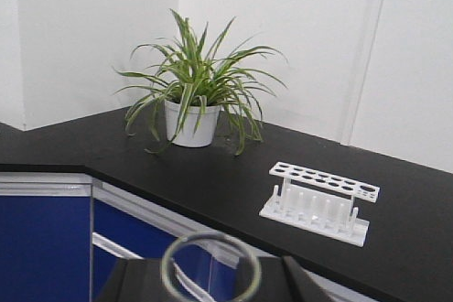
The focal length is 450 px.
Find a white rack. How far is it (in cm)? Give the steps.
Pixel: (313, 210)
Opposite edges: (310, 231), (326, 173)
Span in pixels = √((326 − 310)² + (231 − 173)²) = 60 px
Actual span ≈ 13.3 cm
Distance = focal length × actual span ÷ span in pixels = 450 × 13.3 ÷ 60 = 99.8 cm
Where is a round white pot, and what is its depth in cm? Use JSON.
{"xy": [200, 137], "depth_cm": 130.1}
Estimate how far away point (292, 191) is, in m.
0.966
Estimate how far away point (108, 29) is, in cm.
144.7
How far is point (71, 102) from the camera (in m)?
1.411
